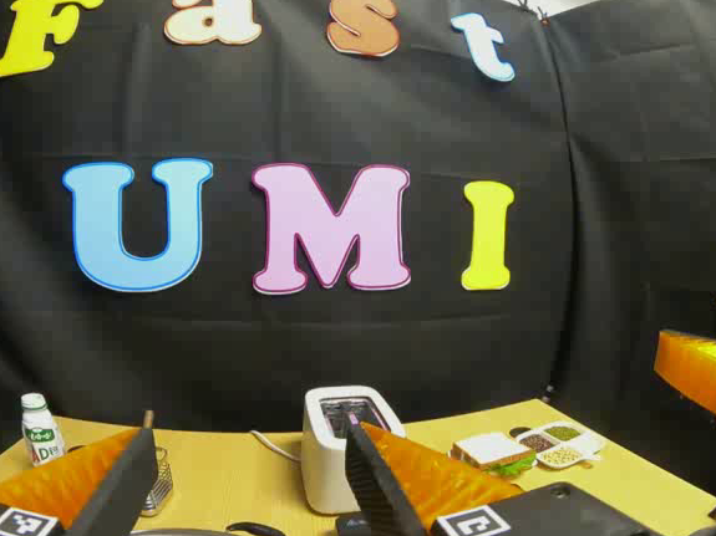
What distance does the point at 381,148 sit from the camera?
0.92 metres

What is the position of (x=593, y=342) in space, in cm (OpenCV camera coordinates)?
(74.5, 26.0, 106.4)

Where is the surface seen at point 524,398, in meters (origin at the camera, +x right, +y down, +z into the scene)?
(0.549, 0.459, 1.134)

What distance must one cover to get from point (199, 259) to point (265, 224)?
16.9cm

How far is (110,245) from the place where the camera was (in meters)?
0.76

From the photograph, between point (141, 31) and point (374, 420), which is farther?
point (141, 31)

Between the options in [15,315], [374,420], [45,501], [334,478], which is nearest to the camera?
[45,501]

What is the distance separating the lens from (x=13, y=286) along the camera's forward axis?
2.186ft

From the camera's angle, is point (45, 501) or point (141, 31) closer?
point (45, 501)

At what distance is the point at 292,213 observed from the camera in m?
0.87

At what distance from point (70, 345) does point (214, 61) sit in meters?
0.84

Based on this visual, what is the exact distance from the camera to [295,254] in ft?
2.90

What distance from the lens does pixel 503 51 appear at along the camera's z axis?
1.01 metres

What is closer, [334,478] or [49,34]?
[334,478]

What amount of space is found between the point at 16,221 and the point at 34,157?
0.601 ft

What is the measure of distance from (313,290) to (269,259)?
0.414 ft

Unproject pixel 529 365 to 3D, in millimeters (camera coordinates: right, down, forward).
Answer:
(539, 330, 1118)

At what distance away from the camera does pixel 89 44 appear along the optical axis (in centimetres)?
68.4

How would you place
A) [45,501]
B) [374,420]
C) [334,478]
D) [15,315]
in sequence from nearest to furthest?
[45,501] → [334,478] → [374,420] → [15,315]

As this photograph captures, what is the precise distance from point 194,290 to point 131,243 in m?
0.19

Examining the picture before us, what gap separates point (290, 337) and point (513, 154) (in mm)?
809

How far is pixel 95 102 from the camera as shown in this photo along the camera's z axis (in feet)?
2.34

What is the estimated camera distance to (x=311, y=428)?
537 mm
